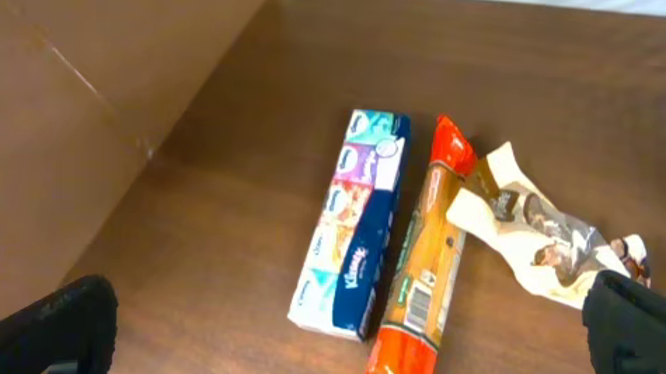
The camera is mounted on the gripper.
[request] Which do the jaws come closer to, the beige snack packet seen at column 554, row 248 or the orange packet seen at column 404, row 349?
[reply] orange packet
